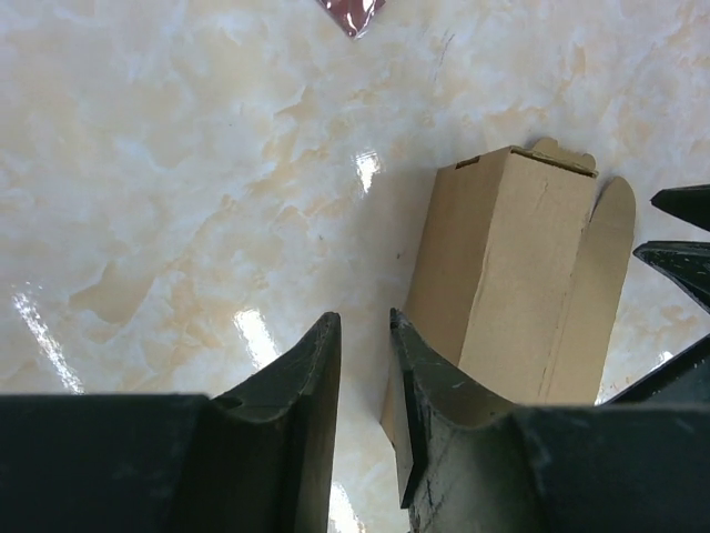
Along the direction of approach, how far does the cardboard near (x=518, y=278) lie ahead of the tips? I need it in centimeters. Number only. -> 5
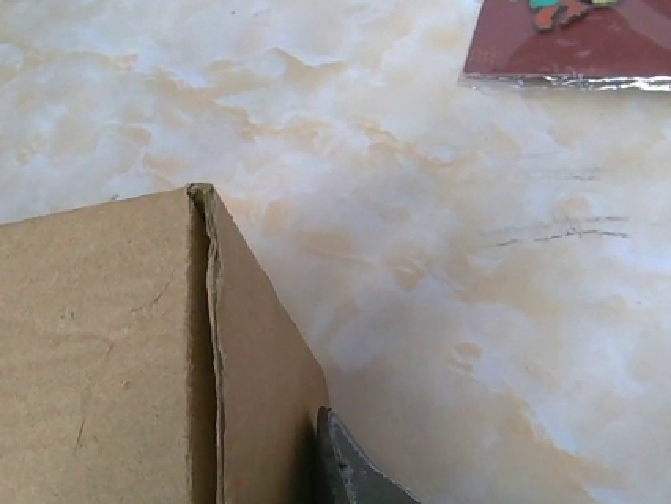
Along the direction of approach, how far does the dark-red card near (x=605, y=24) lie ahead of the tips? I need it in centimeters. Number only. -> 10
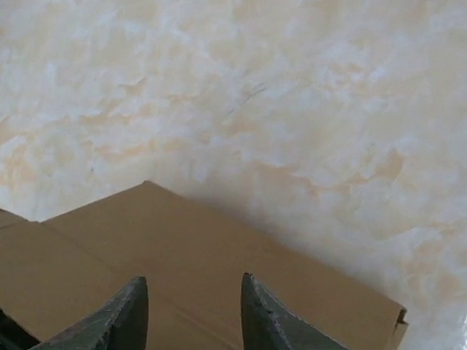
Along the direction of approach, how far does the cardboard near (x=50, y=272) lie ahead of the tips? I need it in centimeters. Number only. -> 2
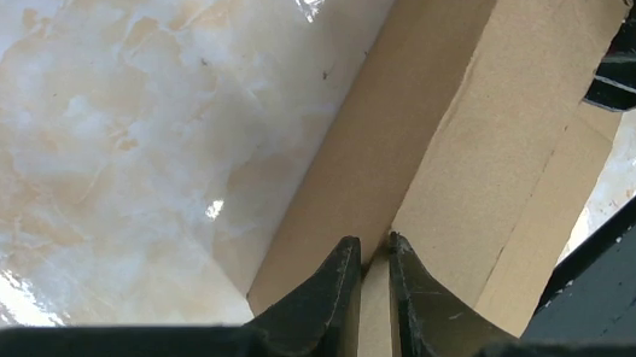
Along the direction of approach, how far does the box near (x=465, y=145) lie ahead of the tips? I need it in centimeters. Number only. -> 3
